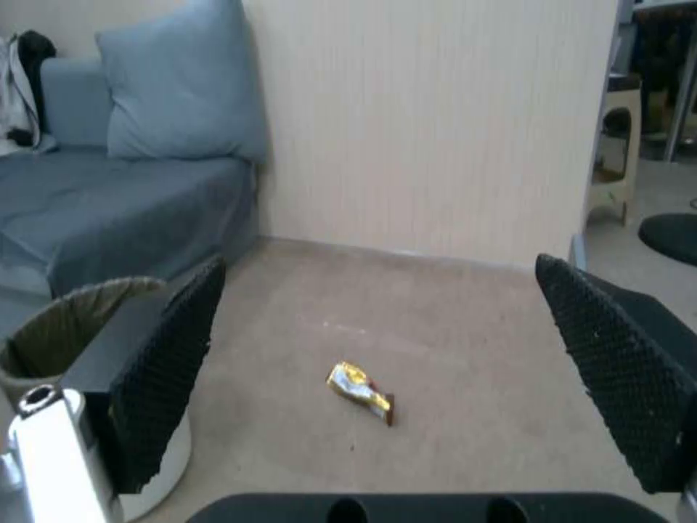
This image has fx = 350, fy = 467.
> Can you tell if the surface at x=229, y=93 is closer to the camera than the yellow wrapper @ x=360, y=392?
No.
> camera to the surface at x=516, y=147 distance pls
118.0 cm.
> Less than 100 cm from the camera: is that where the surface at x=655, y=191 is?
No.
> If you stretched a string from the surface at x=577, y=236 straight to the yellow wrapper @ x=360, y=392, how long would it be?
88.5 cm.
